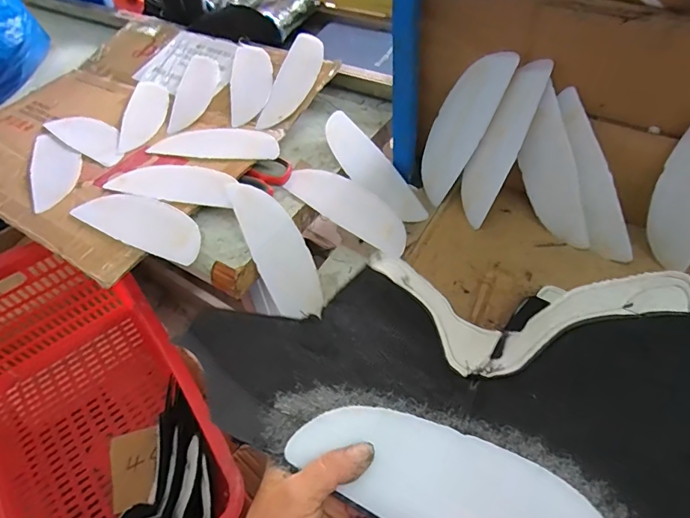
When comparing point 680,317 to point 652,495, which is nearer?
point 652,495

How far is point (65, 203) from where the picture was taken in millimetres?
617

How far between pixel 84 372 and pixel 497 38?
90.7 cm

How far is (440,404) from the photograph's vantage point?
33.1cm

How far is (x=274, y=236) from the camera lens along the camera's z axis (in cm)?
55.7

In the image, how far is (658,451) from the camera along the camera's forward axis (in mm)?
247

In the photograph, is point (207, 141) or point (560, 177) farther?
point (207, 141)

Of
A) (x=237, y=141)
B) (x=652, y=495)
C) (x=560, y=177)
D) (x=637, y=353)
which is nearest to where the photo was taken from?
(x=652, y=495)

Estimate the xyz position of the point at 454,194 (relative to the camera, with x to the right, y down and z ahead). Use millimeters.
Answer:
(155, -92, 637)

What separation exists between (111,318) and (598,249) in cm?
89.3

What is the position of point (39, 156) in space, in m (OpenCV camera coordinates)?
(-0.473, -0.158, 0.695)

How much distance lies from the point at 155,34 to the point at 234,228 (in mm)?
598

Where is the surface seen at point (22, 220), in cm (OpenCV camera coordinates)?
(-43.4, -5.2, 60.6)

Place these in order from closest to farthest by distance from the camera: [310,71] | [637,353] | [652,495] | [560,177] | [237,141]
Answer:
[652,495]
[637,353]
[560,177]
[237,141]
[310,71]

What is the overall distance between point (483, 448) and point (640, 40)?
43.6 cm

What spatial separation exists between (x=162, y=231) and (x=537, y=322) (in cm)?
42.9

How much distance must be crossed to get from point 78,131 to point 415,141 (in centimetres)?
55.0

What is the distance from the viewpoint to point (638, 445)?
0.254m

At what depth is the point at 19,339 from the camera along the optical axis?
84.7 centimetres

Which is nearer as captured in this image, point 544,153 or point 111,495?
point 544,153

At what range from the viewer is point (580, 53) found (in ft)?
1.619

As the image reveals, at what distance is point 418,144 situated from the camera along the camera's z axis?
635 millimetres

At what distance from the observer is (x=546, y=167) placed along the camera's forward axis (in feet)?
1.841
